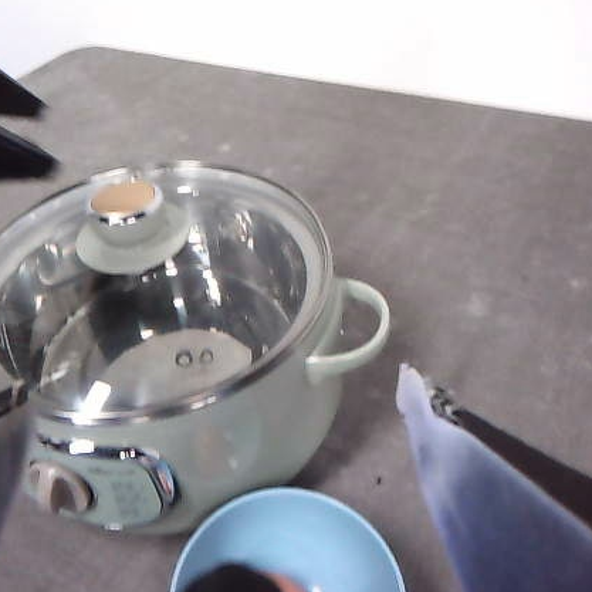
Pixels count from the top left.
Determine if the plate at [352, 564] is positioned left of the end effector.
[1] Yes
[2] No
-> 2
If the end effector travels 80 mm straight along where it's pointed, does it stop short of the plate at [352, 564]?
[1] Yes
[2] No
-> 1
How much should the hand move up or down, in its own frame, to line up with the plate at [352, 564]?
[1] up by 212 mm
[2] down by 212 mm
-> 2
